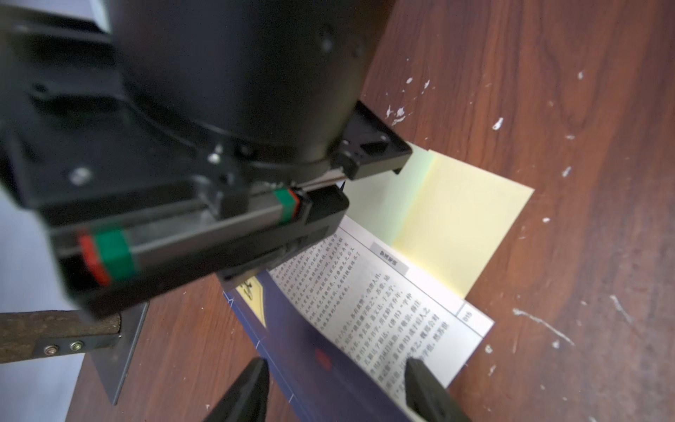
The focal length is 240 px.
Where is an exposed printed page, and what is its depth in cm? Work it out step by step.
Location: (378, 306)
Edge pixels: (342, 350), (409, 261)
Span in pixels = √((409 - 342)² + (350 - 261)²) = 111 px
True span ≈ 7.4 cm
Depth = focal length · true span / span in pixels = 240 · 7.4 / 111 = 16.0 cm
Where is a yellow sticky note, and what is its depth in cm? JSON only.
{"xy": [465, 210], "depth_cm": 14.3}
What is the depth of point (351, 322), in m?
0.167
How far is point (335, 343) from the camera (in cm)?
16.9
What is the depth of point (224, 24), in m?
0.040
